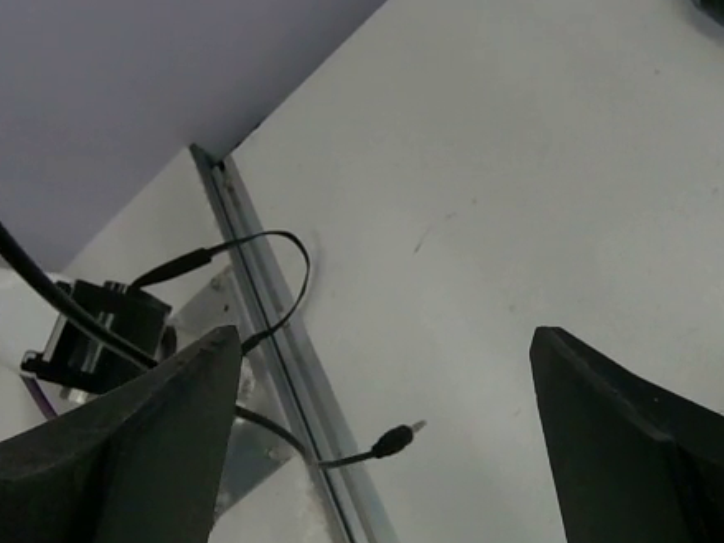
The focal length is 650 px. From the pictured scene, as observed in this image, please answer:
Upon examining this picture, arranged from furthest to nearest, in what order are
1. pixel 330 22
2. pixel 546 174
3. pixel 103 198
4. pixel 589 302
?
pixel 103 198
pixel 330 22
pixel 546 174
pixel 589 302

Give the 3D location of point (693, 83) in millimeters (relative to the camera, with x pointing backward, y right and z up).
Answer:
(-407, 217, 123)

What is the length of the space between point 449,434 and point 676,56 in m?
0.295

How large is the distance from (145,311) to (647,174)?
0.340 metres

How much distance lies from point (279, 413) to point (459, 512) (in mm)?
163

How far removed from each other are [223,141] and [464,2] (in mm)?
312

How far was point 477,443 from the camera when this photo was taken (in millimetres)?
409

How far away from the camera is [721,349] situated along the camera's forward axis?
13.54 inches

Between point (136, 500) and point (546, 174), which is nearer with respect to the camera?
point (136, 500)

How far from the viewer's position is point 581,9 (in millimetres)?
483

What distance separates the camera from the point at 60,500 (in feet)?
0.239

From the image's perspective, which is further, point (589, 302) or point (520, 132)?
point (520, 132)

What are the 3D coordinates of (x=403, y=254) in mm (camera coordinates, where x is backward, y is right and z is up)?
(-499, 32, 13)

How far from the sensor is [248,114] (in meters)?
0.715

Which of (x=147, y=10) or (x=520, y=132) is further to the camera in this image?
(x=147, y=10)

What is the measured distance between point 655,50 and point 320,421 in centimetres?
35.8

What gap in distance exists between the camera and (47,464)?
78 mm

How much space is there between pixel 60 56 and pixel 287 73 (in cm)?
22.1

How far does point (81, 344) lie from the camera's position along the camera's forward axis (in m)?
0.417

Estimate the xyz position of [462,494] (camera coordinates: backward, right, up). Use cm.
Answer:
(-40.3, 6.2, -13.6)

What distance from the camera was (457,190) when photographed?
490 mm

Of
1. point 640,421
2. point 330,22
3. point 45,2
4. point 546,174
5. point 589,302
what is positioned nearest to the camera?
point 640,421

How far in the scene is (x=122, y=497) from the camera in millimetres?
89
